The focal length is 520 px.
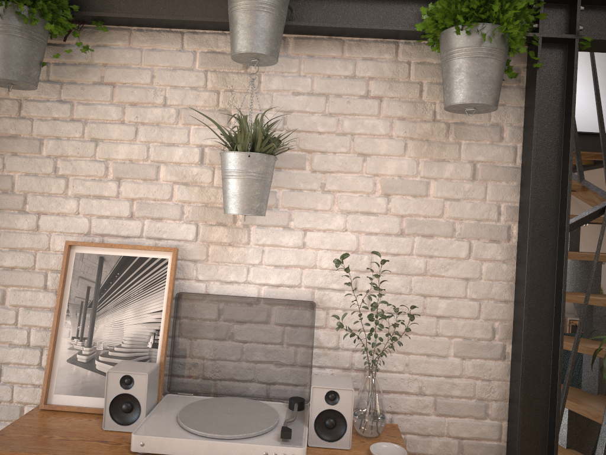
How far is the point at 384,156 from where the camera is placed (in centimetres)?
192

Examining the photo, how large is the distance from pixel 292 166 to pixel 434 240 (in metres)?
0.58

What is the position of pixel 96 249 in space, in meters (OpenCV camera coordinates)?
(-0.75, 0.16, 1.91)

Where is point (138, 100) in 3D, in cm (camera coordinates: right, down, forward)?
(-61, -39, 196)

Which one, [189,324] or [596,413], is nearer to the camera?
[189,324]

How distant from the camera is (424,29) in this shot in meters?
1.72

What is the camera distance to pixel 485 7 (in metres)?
1.63

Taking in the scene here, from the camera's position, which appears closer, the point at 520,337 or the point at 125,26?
the point at 520,337

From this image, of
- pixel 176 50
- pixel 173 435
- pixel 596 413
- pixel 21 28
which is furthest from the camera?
pixel 596 413

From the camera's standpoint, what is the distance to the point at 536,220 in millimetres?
1855

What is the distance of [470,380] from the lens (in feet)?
6.20

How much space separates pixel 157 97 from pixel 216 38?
0.31 meters

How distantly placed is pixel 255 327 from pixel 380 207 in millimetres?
633

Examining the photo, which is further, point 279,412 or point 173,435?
point 279,412

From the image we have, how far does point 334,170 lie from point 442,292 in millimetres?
592

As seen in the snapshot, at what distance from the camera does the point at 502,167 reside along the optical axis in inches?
74.9

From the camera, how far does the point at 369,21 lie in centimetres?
189

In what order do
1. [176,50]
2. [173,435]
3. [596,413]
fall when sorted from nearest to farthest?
[173,435] < [176,50] < [596,413]

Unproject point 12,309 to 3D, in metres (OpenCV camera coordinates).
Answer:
(-1.09, 0.39, 1.96)

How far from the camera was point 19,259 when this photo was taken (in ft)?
6.45

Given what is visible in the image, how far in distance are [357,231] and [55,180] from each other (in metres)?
1.14

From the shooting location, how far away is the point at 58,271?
1.96 meters

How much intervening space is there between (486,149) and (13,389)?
1.96 metres
